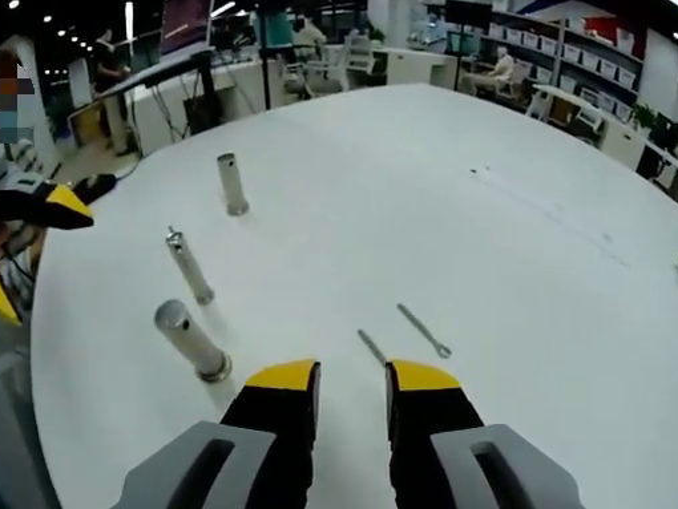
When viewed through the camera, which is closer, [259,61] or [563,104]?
[259,61]

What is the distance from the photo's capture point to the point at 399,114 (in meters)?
0.545

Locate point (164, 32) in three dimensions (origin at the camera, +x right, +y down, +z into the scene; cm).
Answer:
(-54.7, -67.0, 53.3)

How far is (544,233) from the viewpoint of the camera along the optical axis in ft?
0.842

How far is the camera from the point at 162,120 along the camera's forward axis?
1.518 metres

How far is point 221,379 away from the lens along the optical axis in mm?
157

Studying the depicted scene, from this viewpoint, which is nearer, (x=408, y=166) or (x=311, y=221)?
(x=311, y=221)

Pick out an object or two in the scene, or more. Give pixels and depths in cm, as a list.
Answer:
- cotter pins (371, 348): 17.7 cm

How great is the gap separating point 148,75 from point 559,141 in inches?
38.13

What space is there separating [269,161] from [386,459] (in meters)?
0.374

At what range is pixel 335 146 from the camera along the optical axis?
1.344 ft

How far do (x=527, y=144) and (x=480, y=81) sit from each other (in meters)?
3.836

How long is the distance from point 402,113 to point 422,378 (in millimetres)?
591

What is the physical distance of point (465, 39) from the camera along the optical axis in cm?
278.2

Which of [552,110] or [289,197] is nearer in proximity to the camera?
[289,197]

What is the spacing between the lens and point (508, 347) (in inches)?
6.62

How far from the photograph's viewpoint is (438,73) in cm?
297.4

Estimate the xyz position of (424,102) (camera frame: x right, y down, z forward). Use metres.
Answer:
(0.226, -0.398, 0.643)
